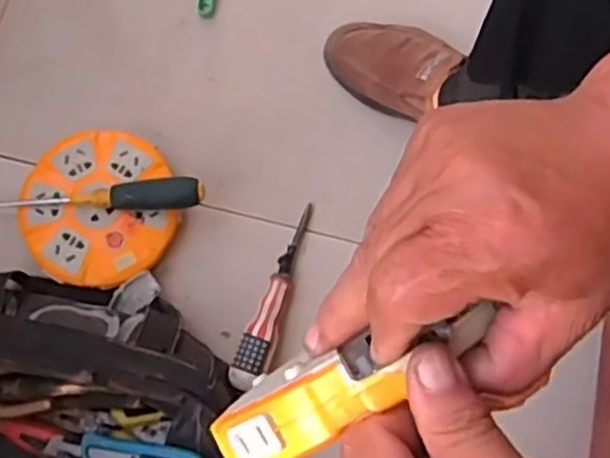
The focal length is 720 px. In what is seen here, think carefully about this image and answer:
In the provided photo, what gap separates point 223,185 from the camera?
751mm

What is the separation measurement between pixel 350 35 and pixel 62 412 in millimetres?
464

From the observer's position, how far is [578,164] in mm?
248

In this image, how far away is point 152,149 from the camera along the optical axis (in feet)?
2.38

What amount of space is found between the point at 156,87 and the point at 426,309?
1.915ft

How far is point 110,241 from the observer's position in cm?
70.5

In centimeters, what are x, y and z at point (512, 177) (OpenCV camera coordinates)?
(6.7, -1.7, 23.7)

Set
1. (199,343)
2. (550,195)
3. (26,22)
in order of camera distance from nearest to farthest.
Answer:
(550,195) → (199,343) → (26,22)

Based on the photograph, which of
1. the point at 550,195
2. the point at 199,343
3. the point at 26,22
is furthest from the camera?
the point at 26,22

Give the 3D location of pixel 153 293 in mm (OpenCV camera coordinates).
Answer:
(-147, 60, 710)

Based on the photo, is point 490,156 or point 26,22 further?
point 26,22

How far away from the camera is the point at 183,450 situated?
63.5 centimetres

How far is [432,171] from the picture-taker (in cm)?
25.1

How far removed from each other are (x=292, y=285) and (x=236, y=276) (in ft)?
0.19

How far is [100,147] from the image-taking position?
2.356 feet

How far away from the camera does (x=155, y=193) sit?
2.273 feet

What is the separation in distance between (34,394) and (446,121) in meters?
0.54

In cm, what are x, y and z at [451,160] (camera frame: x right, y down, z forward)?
(4.9, -2.4, 24.6)

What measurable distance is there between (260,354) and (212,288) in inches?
3.20

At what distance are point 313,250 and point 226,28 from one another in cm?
26.0

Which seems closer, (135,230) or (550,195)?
(550,195)

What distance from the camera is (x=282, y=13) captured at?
0.78 meters
